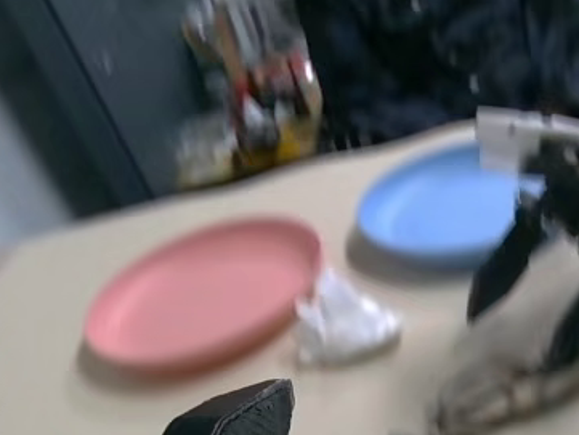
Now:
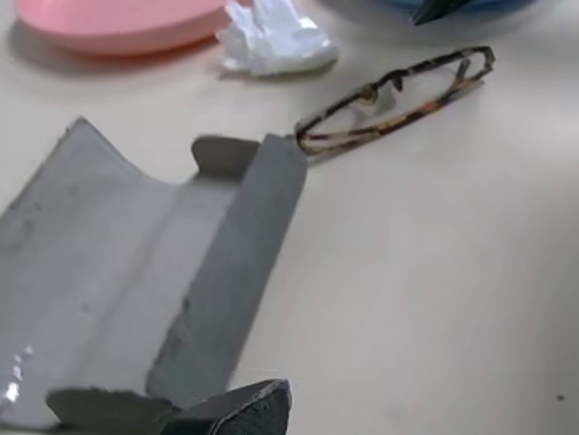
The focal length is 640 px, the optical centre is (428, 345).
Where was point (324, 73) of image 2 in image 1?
[394, 348]
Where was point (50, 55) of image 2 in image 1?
[121, 375]
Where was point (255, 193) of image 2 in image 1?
out of view
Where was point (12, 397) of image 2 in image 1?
out of view
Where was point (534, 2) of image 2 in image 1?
[560, 242]
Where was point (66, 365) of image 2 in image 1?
out of view
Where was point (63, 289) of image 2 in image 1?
out of view
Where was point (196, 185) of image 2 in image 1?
out of view
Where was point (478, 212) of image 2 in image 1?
out of view
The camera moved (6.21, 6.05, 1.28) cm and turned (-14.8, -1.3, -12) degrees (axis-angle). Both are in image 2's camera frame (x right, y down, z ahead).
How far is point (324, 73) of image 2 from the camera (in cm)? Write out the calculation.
Match in image 1: (394, 348)
Lens distortion: small
With the camera's turn undone = (394, 348) rotated by (14.8, 1.3, 12) degrees = (425, 174)
Shift in x = 425 - 324 = 101 px
Pixels from centre = 425 - 428 = -3 px
Depth = (focal length · move right - pixels from centre · move ahead) / shift = (640 · 6.21 - (-3) · 1.28) / 101 = (3974.4 - (-3.84)) / 101 = 3978.24 / 101 = 39.4 cm
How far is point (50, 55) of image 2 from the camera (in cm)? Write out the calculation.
Match in image 1: (121, 375)
Lens distortion: too large to triangulate
Estimated depth ≈ 43.8 cm
